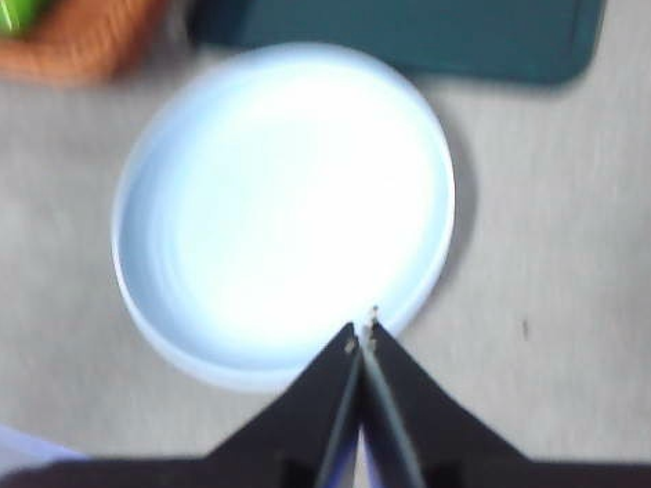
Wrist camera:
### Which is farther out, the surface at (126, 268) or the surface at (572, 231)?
surface at (126, 268)

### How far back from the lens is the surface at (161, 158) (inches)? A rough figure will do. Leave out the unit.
16

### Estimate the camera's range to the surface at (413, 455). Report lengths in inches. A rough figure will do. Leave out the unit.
3

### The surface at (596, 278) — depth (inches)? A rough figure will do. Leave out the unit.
12

